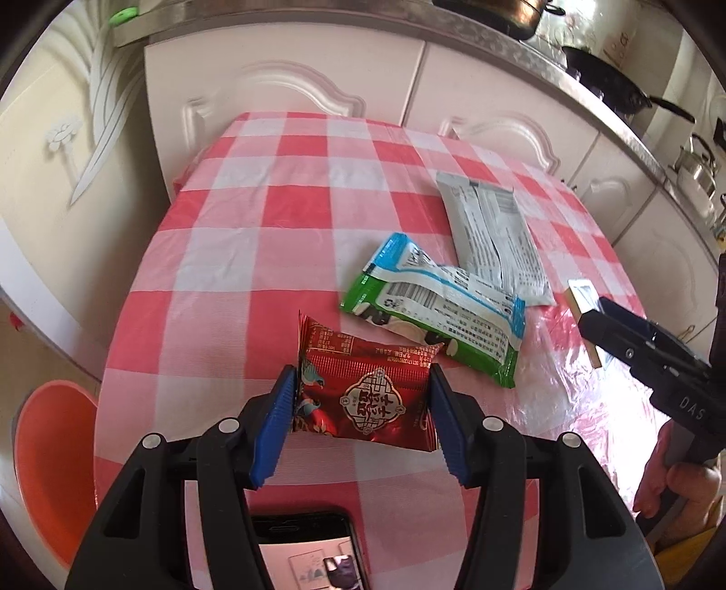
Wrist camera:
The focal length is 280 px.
Identify whichever of the point at column 398, row 300 and the point at column 202, row 201 lies farther from the camera.
1: the point at column 202, row 201
2: the point at column 398, row 300
1
what depth is the point at column 443, row 89 at
1: 61.3 centimeters
2: 31.3 centimeters
3: 16.0 centimeters
2
Which is the closer of the two, the point at column 202, row 110 or the point at column 352, row 246?
1: the point at column 202, row 110
2: the point at column 352, row 246
2
How far is the point at column 145, row 271 from where the picture was taken?
1: 30.1 centimeters
2: 58.6 centimeters
3: 15.4 centimeters
3
Measure the point at column 202, row 201 to the point at column 202, row 110, straight line.
1: 23.5 centimeters
2: 14.7 centimeters
3: 37.5 centimeters
4: 9.2 centimeters
1
